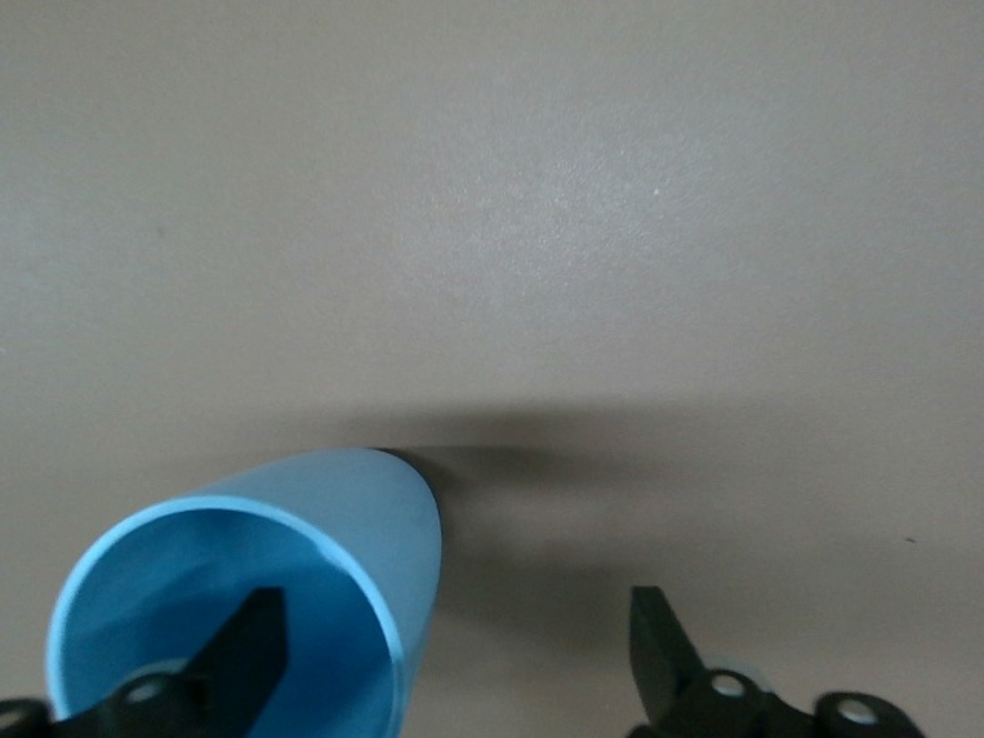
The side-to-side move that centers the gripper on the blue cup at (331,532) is 25 mm to the left.
